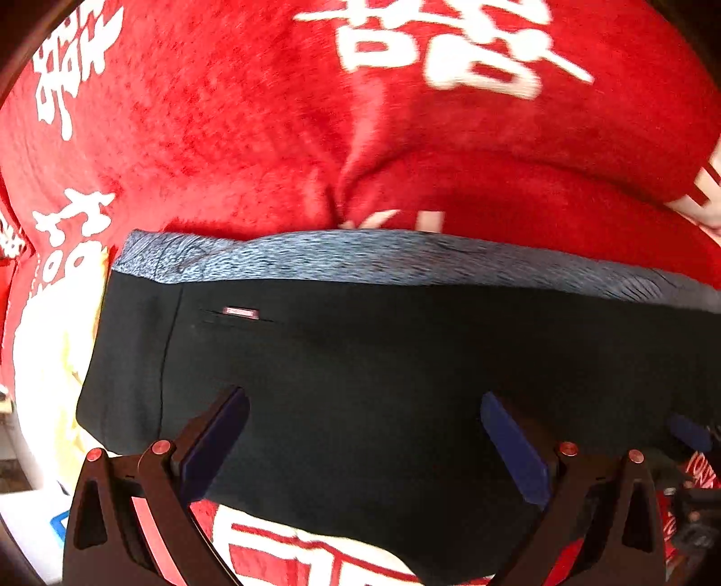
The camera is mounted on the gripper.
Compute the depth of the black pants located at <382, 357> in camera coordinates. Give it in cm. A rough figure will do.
Approximately 16 cm.
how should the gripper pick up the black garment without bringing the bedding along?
pinch a fold of just the black fabric and lift slowly, checking that none of the cloth underneath is caught.
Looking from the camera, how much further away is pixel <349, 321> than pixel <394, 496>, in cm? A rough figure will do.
4 cm more distance.
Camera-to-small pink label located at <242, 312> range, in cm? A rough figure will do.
The camera is 18 cm from the small pink label located at <242, 312>.
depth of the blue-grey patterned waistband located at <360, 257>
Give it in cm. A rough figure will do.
Approximately 18 cm.
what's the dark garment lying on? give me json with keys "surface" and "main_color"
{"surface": "soft patterned fabric, like a blanket or bedding", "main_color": "red"}
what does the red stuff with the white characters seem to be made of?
it looks like a soft, plush fabric, something like fleece or velvet.
